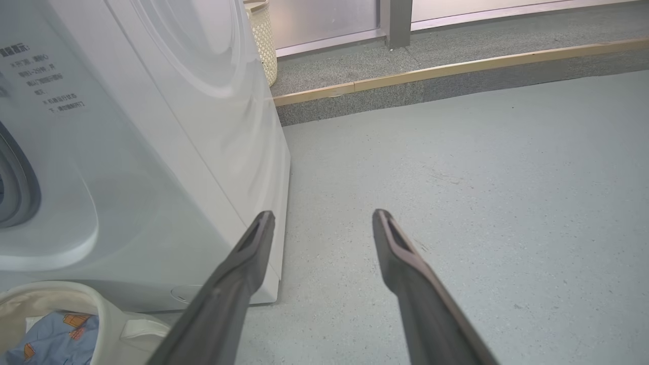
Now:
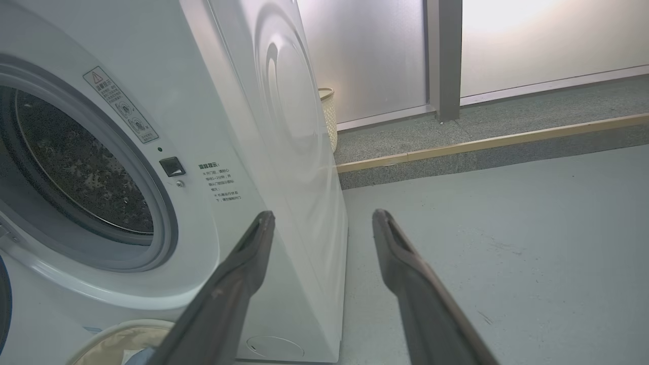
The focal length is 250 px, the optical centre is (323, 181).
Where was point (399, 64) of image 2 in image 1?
out of view
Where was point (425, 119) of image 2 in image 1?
[374, 45]
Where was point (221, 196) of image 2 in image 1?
[54, 104]
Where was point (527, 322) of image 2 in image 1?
[460, 244]
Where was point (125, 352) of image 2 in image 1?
[28, 320]
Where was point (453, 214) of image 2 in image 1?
[397, 146]
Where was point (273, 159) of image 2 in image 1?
[143, 53]
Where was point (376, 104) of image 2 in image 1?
[322, 26]
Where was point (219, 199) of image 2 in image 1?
[54, 108]
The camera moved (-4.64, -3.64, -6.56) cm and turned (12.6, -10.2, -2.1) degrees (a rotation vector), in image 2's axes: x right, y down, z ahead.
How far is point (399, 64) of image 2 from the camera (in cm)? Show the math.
Same point in image 1: out of view, so can't triangulate
Estimated depth ≈ 110.7 cm
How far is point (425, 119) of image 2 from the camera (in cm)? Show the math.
Same point in image 1: (374, 45)
Lens distortion: small
With the camera's turn undone = (374, 45) rotated by (-12.6, 10.2, 2.1) degrees = (420, 107)
Shift in y = 107 − 119 = -12 px
Pixels from centre = 107 − 181 = -74 px
Depth = (focal length × move down − pixels from centre × move ahead) ÷ shift = (250 × (-3.64) − (-74) × (-6.56)) ÷ (-12) = (-910 − 485.44) ÷ (-12) = -1395.44 ÷ (-12) = 116.3 cm
